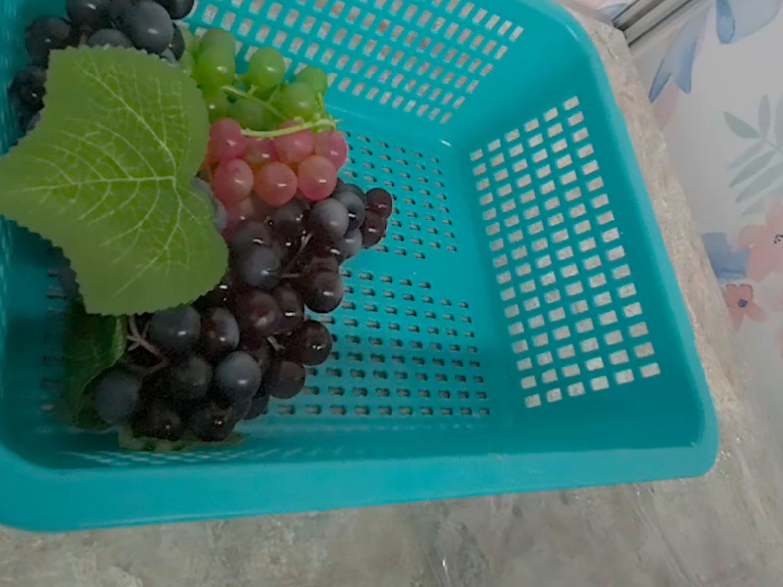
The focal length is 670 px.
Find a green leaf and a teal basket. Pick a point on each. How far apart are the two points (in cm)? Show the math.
Green leaf: at (91, 179), depth ≈ 18.8 cm
Teal basket: at (509, 373), depth ≈ 40.4 cm
Difference in the image plane ≈ 19.9 cm
Depth difference = 40.4 − 18.8 = 21.6 cm
Distance = √(difference in the image plane² + depth difference²) = √(19.9² + 21.6²) = 29.4 cm
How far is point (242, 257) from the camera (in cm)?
26.9
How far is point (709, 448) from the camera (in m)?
0.319
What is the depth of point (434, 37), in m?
0.389
